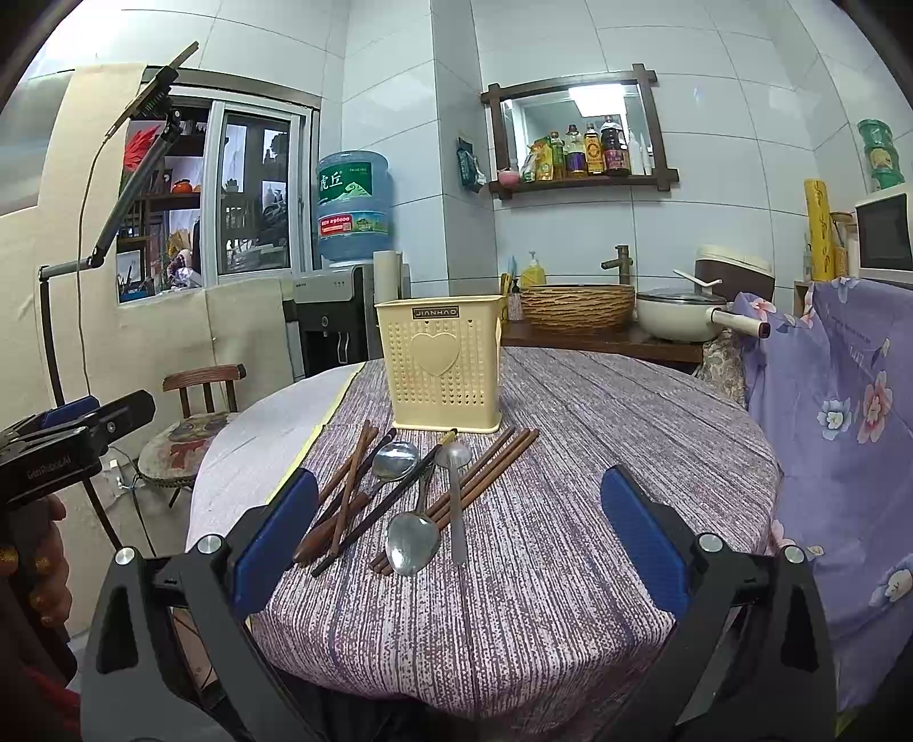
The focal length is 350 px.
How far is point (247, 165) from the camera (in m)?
0.967
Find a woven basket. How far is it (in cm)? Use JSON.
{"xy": [556, 307], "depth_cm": 97.6}
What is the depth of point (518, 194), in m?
1.345
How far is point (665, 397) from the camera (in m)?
0.465
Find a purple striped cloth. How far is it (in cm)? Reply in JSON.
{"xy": [553, 632], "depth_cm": 14.5}
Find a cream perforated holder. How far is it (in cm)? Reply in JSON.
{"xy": [442, 343], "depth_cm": 39.0}
